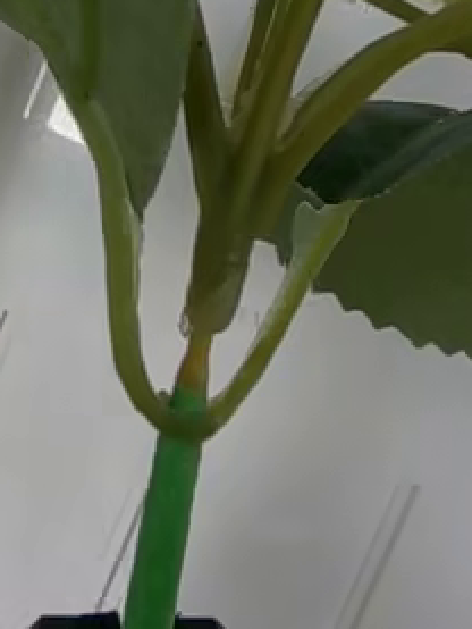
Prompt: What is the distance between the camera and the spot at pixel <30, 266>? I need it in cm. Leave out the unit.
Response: 22.7

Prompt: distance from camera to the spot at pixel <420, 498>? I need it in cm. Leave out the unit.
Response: 23.3

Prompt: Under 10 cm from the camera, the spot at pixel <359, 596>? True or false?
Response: False

